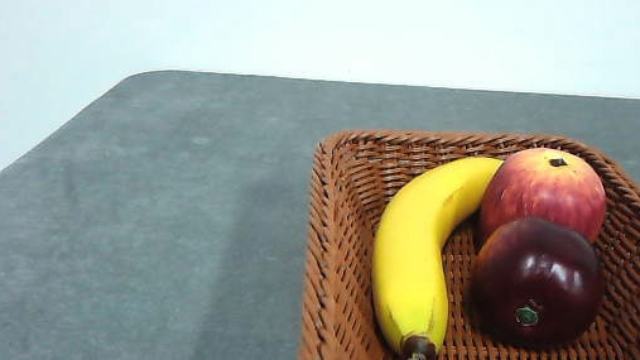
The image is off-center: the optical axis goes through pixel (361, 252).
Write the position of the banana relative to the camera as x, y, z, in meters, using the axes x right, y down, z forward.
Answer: (0.033, -0.020, 0.319)
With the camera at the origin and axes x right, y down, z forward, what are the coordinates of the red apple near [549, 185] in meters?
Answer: (0.103, -0.037, 0.315)
